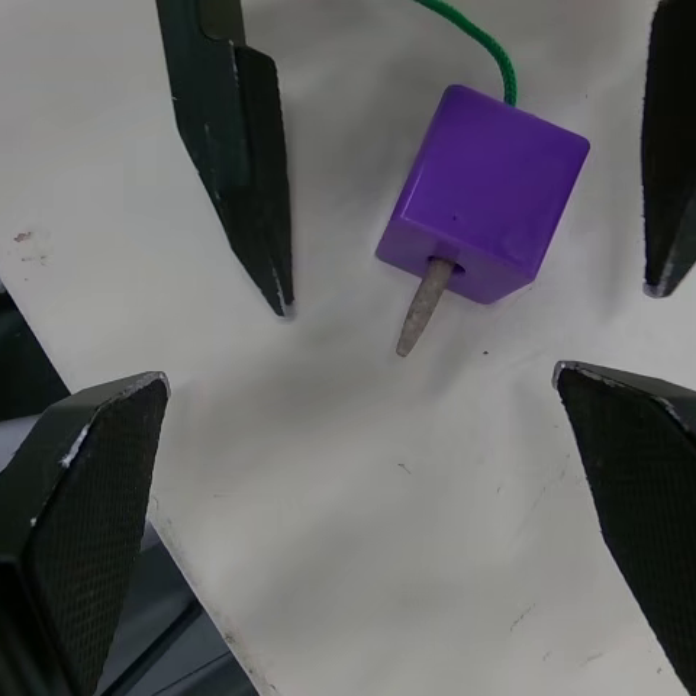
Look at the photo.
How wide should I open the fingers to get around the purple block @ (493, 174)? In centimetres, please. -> Probably around 2.9 cm.
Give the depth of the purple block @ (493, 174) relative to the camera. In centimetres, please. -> I'd say 10.5 cm.
